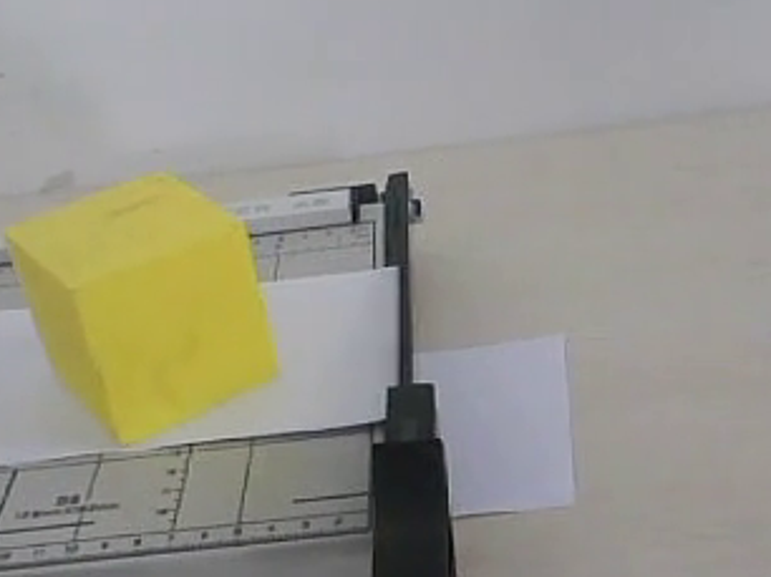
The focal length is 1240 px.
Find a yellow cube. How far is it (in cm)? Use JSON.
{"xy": [137, 275], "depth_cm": 38.4}
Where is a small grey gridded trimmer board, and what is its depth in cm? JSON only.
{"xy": [233, 535], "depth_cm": 36.8}
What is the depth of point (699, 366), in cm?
47.3
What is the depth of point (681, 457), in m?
0.430
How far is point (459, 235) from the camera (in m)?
0.583
